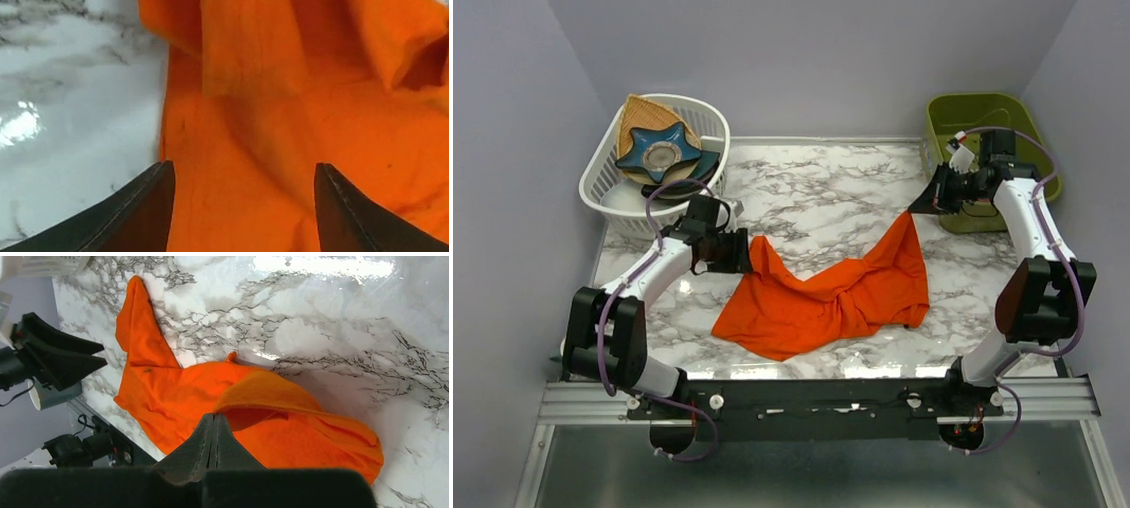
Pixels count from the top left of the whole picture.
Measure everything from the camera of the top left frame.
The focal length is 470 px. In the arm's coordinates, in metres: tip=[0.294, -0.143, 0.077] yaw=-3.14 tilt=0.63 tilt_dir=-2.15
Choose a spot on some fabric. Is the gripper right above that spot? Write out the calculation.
Fabric: at (355, 97)
Where the gripper would land: (197, 113)
Offset right in the picture ≈ 0.079 m
Offset up in the picture ≈ -0.002 m
Picture right, in the arm's axes = (cos(yaw), sin(yaw)) = (cos(-3.14), sin(-3.14)) = (-1.000, -0.002)
Picture up, in the arm's axes = (-sin(yaw), cos(yaw)) = (0.002, -1.000)
Move = offset right · picture right + offset up · picture up = 0.079 · (-1.000, -0.002) + (-0.002) · (0.002, -1.000) = (-0.079, 0.002) m
Goal = tip + move = (0.294, -0.143) + (-0.079, 0.002) = (0.215, -0.141) m
Length of the move = √((-0.079)² + 0.002²) = 0.079 m
Lined up (within 0.02 m)? 0.079 ≥ 0.02, so no
